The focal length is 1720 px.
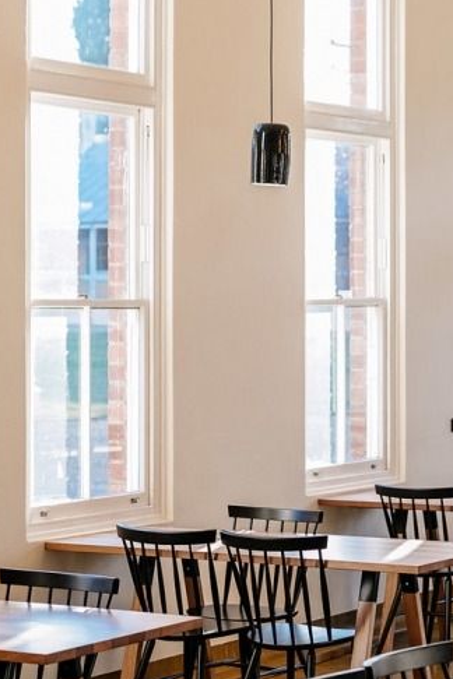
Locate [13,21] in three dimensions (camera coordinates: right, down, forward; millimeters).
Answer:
(-779, -1164, 6319)

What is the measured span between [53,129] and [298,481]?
2.06m

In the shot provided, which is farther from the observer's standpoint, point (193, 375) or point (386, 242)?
point (386, 242)

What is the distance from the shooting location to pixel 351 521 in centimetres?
814

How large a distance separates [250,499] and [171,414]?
65 centimetres

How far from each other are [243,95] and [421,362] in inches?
76.5

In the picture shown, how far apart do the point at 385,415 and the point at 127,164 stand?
2.19m

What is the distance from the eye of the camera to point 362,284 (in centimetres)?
847

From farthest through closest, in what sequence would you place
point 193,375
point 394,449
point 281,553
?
point 394,449 → point 193,375 → point 281,553

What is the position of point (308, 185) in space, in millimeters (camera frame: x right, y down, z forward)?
(384, -726, 8063)

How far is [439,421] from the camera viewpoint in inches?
347

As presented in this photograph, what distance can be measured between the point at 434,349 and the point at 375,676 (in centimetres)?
528

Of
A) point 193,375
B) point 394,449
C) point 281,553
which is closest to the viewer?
point 281,553

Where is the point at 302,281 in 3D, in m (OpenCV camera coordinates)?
(0.35, -0.26, 7.82)

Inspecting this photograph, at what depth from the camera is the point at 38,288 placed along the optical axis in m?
6.65

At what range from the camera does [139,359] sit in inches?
278

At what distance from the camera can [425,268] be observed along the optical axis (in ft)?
28.6

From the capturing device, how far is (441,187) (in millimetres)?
8851

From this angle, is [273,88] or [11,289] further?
[273,88]

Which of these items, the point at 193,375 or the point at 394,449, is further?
the point at 394,449

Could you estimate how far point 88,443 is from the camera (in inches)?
270

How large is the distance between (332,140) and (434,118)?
0.83 meters

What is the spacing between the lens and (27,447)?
6.43m
